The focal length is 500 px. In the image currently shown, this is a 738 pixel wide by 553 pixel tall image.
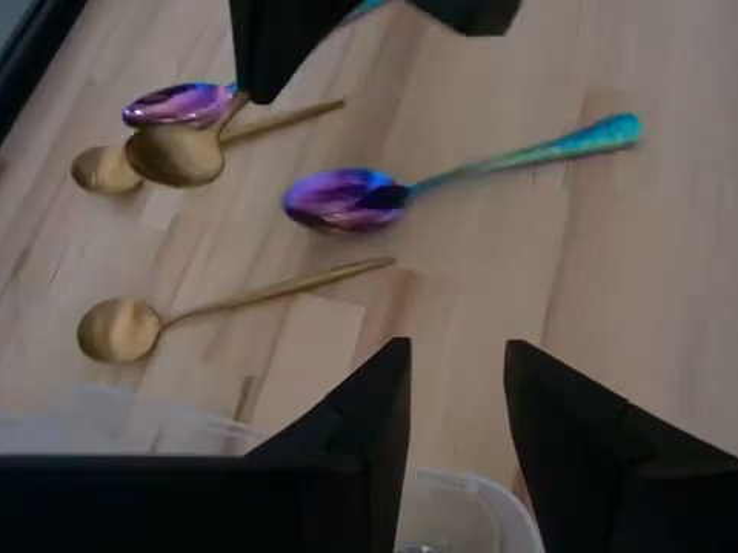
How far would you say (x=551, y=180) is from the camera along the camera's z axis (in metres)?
0.277

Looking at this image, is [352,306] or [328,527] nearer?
[328,527]

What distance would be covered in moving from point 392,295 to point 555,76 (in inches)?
6.77

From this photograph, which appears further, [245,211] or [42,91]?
[42,91]

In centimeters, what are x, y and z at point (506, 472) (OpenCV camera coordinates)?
(6.6, 9.3, 23.1)

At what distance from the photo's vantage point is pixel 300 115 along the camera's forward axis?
1.085 ft

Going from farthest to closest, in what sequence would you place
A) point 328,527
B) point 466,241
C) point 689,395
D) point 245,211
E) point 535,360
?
point 245,211, point 466,241, point 689,395, point 535,360, point 328,527

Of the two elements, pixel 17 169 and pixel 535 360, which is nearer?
pixel 535 360

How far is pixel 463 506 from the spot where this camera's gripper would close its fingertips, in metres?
0.152

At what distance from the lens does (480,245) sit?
0.896 feet

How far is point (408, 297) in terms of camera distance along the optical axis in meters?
0.272

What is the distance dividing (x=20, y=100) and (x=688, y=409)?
1.556 feet

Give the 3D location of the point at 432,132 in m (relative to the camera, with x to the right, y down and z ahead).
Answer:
(0.040, -0.089, 0.305)

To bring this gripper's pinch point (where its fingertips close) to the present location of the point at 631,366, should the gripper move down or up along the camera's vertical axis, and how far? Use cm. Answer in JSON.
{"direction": "down", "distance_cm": 2.4}

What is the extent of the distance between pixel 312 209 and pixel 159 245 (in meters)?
0.110

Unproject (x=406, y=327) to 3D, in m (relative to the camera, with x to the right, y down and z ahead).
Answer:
(0.021, 0.028, 0.266)

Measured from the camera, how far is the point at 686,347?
23.0 centimetres

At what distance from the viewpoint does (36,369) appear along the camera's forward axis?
307 mm

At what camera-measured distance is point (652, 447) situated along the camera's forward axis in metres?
0.058

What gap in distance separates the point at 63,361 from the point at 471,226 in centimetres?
24.8

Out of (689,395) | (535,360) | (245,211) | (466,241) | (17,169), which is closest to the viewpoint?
(535,360)

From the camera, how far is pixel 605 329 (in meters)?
0.242

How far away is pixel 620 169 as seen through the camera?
0.269 m

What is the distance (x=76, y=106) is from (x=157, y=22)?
87mm

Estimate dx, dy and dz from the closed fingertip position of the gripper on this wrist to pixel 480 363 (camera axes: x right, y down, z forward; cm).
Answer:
(3.6, 2.4, 14.3)

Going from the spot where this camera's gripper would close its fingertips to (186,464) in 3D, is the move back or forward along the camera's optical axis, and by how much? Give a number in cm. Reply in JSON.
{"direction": "back", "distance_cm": 7.1}

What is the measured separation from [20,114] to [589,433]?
448 millimetres
